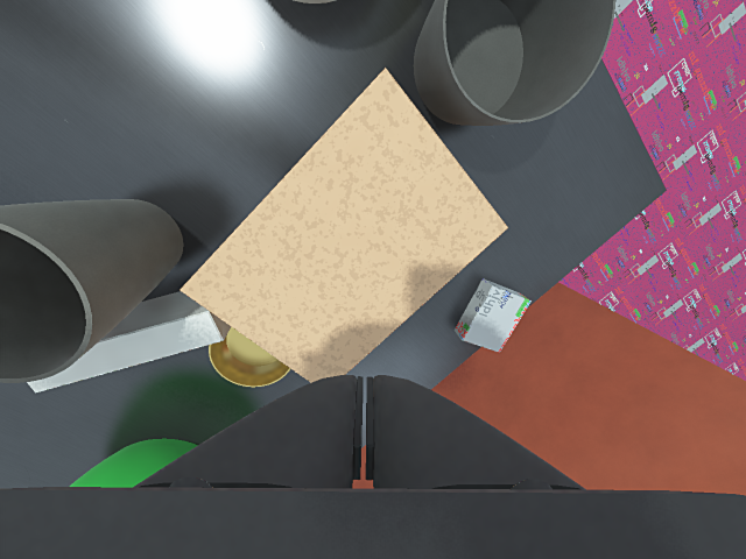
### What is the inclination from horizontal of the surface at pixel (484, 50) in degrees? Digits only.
0

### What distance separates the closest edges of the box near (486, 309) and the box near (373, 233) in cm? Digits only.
5.7

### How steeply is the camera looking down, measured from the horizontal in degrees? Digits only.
68

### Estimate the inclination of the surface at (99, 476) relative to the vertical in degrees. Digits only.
12

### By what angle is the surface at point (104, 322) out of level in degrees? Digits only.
88

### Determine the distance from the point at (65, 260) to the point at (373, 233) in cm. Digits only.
12.5

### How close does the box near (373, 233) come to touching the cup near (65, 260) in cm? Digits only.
1.7

